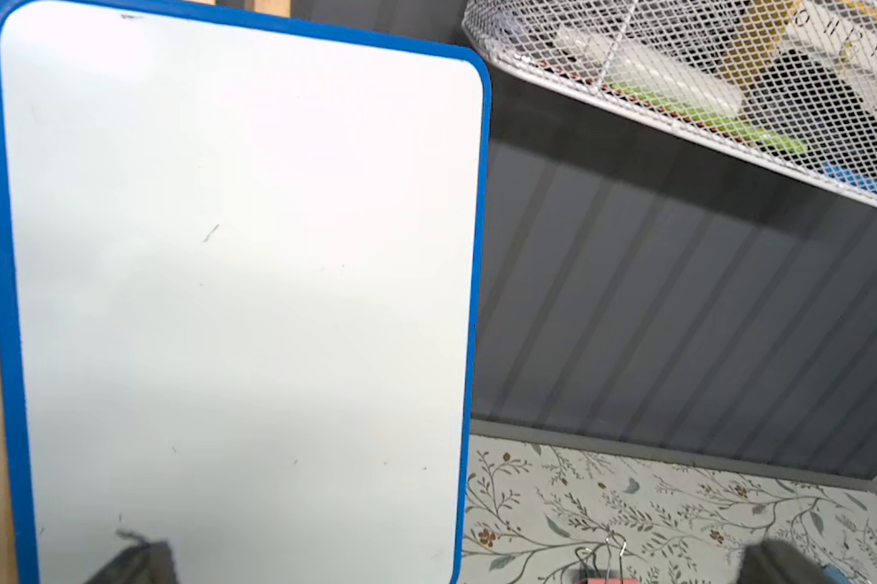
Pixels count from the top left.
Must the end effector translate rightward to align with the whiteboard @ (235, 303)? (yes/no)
No
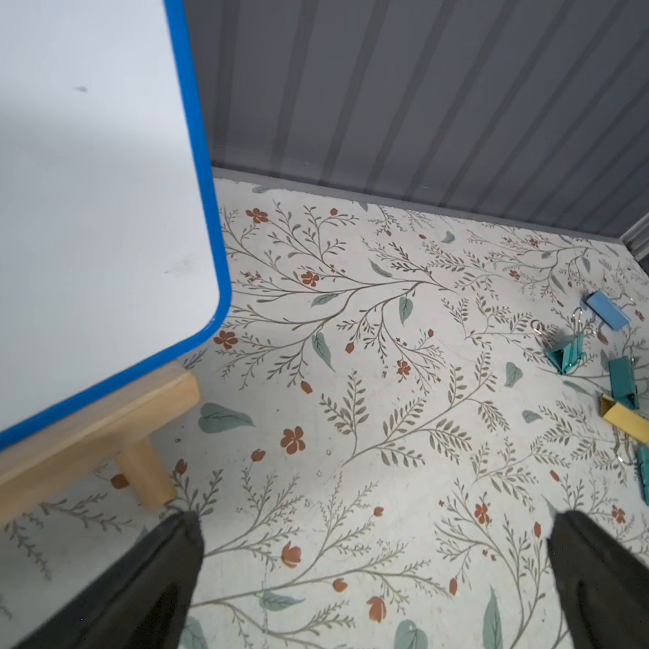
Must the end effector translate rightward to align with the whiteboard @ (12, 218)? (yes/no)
No
